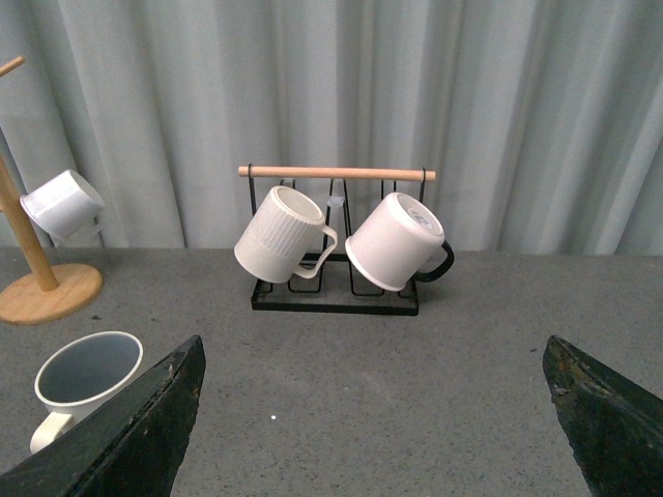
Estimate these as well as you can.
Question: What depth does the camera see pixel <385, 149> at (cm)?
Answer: 64.5

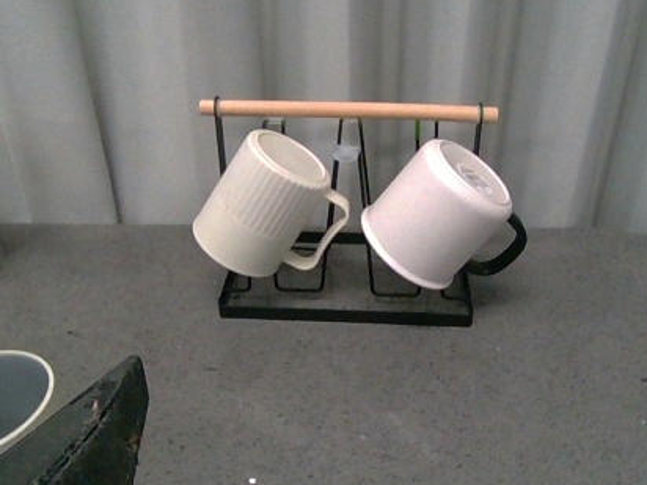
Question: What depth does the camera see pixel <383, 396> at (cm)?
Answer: 47.9

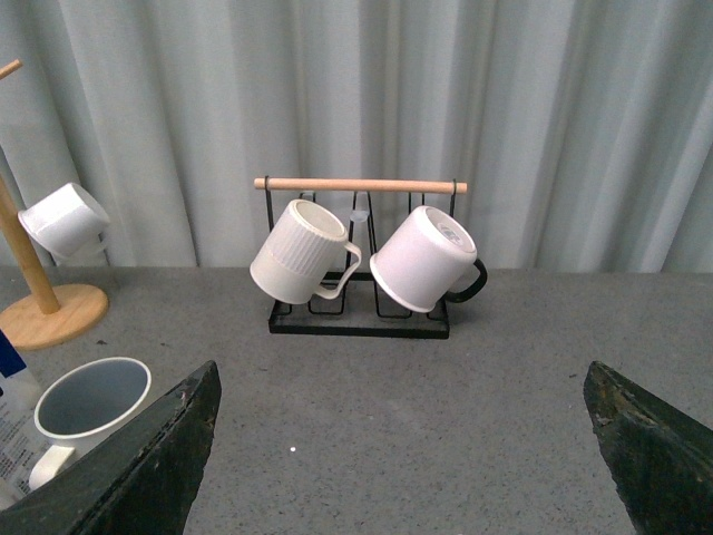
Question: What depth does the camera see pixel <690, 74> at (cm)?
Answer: 56.5

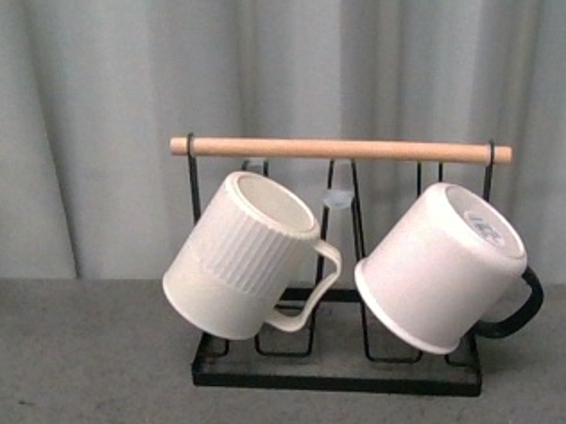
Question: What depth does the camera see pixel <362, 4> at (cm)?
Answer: 60.6

